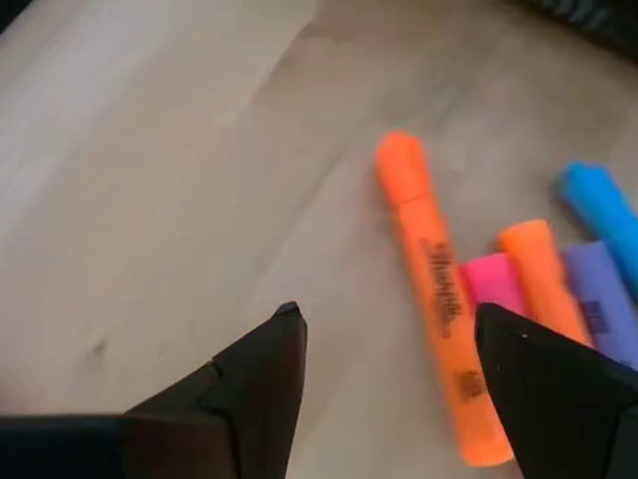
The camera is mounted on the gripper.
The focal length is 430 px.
Prompt: What is the lateral distance, with direction, from the gripper tips to the orange marker located at (431, 278)? Measure in centimeters. Format: JSON Positive means left.
Response: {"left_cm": -1.8}

Prompt: Given the gripper's current pointing direction, how far ahead of the fingertips is the orange marker located at (431, 278)? Measure in centimeters. Format: JSON
Response: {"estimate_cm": 3.9}

